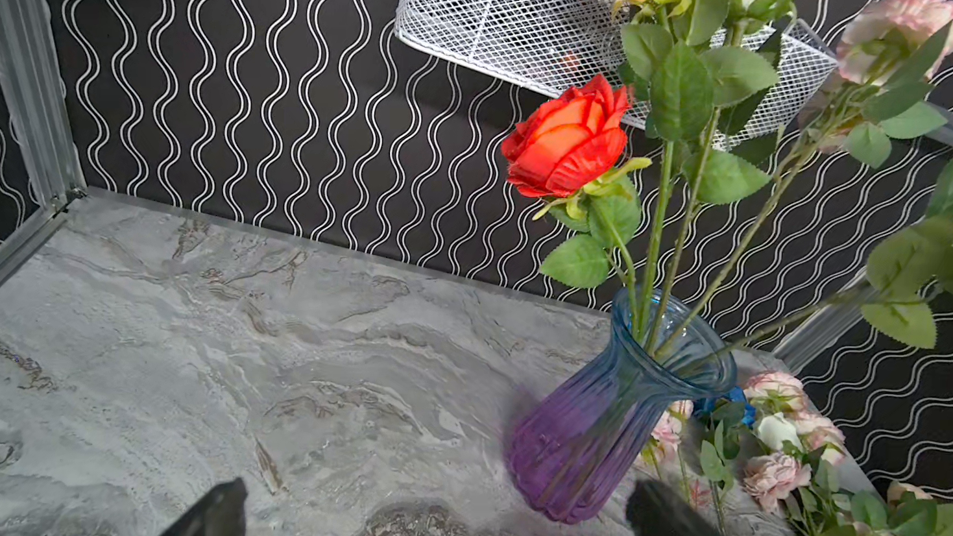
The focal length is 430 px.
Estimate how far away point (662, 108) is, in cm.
30.7
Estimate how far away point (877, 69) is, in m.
0.371
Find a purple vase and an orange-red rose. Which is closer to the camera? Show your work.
Purple vase: pixel (575, 445), depth ≈ 38.6 cm
Orange-red rose: pixel (566, 145), depth ≈ 24.9 cm
Depths: 24.9 < 38.6
Closer: orange-red rose
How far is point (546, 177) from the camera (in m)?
0.263
